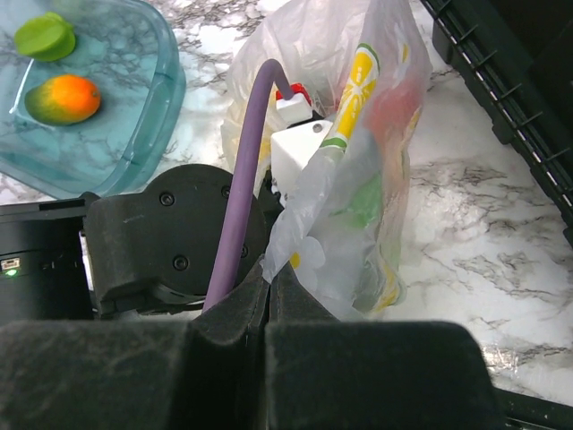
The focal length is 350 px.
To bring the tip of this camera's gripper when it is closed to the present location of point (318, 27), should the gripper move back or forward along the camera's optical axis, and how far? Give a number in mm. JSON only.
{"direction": "forward", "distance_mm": 81}

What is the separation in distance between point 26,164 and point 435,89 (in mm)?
534

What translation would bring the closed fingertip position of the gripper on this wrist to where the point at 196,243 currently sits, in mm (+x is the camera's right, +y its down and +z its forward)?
(-33, -9, 0)

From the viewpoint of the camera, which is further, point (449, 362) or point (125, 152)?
point (125, 152)

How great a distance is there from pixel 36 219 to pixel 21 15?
59.6 cm

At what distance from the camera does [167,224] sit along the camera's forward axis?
0.478ft

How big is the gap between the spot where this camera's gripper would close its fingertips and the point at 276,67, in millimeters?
99

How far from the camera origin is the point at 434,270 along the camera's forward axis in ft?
1.183

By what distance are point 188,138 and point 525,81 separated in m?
0.370

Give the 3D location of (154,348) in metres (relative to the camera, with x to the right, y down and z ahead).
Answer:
(-0.013, 0.012, 0.033)

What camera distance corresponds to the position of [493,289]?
1.125 ft

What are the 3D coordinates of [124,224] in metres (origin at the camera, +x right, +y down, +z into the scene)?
(-0.065, 0.003, 0.139)

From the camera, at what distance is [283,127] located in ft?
0.770

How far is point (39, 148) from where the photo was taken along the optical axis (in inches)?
21.15

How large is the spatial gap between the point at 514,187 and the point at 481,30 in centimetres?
16.3

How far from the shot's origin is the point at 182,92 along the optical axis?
43.9 centimetres

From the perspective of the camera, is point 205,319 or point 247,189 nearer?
point 205,319

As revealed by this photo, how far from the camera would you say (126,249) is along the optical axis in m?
0.137

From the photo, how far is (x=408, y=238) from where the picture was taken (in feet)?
1.216

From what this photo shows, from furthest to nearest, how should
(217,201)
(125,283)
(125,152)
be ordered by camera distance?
(125,152)
(217,201)
(125,283)

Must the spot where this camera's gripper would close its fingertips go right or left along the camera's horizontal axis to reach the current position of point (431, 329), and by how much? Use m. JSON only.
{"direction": "right", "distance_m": 0.020}

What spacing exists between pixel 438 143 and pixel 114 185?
356mm

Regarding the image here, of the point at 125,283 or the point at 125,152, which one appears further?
the point at 125,152

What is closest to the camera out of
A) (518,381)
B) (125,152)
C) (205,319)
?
(205,319)

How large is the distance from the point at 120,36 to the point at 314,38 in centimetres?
41.3

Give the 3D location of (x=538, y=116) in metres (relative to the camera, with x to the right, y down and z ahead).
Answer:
(0.174, -0.070, 0.242)

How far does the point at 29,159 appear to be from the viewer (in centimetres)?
51.7
